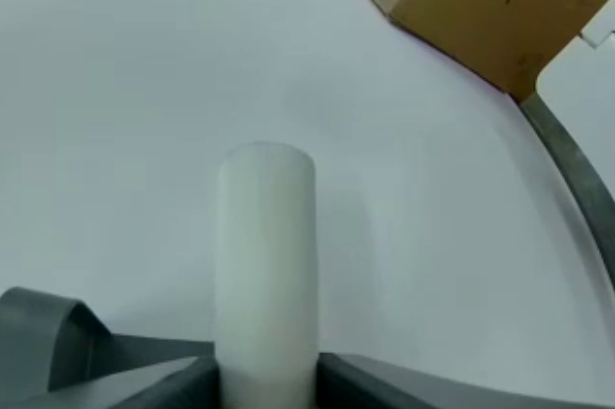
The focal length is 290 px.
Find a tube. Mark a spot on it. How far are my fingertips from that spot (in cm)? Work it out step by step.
Where the fingertips would meet: pixel (289, 346), depth ~ 11.0 cm
Tube: pixel (264, 297), depth ~ 9.5 cm
Forward = object depth - fingertip depth = 9.5 - 11.0 = -1.5 cm
Right of the fingertips ~ -1.0 cm
Down from the fingertips ~ -2.5 cm
Total distance = sqrt(forward**2 + right**2 + down**2) = sqrt((-1.5)**2 + (-1.0)**2 + (-2.5)**2) = 3.1 cm
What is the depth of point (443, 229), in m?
0.301
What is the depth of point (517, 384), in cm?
23.4
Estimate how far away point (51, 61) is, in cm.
20.5
